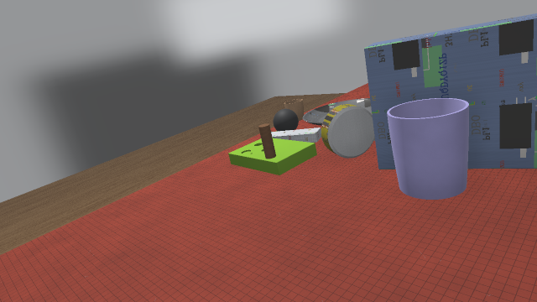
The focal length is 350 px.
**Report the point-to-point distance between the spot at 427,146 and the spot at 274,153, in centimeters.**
26.3

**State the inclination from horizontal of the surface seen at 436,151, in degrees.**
87

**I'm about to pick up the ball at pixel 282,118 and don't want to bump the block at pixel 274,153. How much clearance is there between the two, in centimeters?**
5.8

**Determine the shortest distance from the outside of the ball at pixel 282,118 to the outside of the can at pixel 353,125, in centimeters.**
18.3

